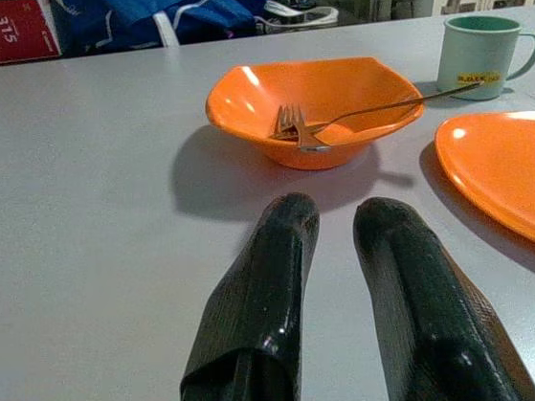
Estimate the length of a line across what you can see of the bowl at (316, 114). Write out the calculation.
Physical size ≈ 16.5 cm
Edges: (209, 121), (423, 108)
Size in pixels = √((423 - 209)² + (121 - 108)²) = 214 px
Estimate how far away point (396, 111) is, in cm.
34.5
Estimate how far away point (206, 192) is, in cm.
32.1
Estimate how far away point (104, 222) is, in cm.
29.3
